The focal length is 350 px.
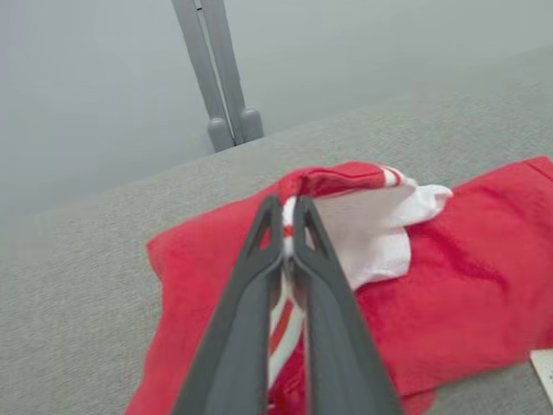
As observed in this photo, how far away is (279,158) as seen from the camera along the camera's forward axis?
0.356m

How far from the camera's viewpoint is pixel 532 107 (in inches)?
14.28

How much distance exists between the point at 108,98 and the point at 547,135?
61.8 centimetres

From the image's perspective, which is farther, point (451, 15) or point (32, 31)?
point (451, 15)

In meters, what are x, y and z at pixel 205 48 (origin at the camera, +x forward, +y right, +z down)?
(0.575, -0.122, -0.276)

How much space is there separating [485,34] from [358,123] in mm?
613

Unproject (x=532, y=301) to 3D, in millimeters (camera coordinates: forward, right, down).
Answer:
(189, 142, 52)

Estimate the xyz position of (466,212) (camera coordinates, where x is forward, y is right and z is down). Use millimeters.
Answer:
(230, 128, 3)

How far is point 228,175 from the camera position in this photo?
1.129 feet

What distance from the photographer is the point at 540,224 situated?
213mm

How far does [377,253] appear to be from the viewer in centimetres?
20.2

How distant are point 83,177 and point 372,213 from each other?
24.82 inches

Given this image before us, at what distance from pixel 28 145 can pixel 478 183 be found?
67.0cm

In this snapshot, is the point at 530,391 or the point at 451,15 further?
the point at 451,15

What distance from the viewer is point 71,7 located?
46.7cm

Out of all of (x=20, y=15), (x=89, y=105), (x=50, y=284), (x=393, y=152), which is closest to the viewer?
(x=50, y=284)

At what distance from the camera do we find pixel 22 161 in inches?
23.30

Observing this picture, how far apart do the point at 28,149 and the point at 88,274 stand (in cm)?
44.6

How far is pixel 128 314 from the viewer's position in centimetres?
24.3

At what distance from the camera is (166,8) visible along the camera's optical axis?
0.513 meters

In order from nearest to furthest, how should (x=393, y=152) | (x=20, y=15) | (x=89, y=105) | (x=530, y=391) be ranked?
(x=530, y=391)
(x=393, y=152)
(x=20, y=15)
(x=89, y=105)

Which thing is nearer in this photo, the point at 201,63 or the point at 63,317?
the point at 63,317

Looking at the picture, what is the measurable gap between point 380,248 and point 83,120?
22.70 inches
